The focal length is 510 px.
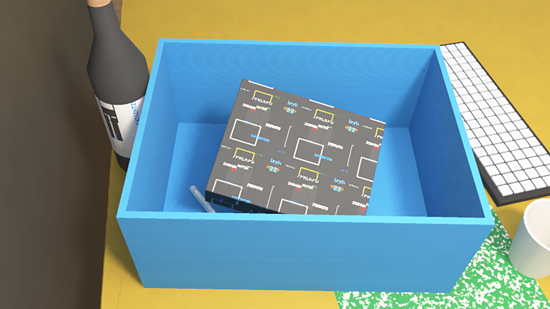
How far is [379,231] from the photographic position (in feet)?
1.823

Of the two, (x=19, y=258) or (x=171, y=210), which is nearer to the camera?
(x=19, y=258)

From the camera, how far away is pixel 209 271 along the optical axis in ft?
2.071

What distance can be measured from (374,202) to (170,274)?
0.313m

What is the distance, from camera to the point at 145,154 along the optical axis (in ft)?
2.060

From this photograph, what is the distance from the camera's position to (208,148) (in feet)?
2.688

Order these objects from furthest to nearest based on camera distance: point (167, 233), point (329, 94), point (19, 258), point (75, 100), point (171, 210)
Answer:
point (75, 100) → point (329, 94) → point (171, 210) → point (19, 258) → point (167, 233)

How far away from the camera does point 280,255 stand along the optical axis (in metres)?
0.600

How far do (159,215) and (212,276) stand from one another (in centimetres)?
14.0

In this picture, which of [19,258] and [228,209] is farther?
[228,209]

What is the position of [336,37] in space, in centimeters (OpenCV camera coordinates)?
(12.1, -23.2, 101.4)

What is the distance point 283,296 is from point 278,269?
60 mm

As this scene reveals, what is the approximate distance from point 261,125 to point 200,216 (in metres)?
0.154

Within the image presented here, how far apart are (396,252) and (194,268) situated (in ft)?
0.792

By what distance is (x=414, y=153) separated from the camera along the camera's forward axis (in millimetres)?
818

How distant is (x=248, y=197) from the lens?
1.994ft

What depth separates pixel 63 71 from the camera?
89.6 cm

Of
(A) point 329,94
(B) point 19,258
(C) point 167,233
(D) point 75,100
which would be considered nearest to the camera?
(C) point 167,233

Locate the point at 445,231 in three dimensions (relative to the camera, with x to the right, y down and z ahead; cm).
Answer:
(18.5, 8.3, 55.5)

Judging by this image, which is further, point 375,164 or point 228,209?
point 228,209

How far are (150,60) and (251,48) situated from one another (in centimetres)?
30.1

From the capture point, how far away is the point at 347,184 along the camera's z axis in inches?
24.74

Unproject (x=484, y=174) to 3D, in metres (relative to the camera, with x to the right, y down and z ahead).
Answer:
(0.320, 0.031, 0.785)
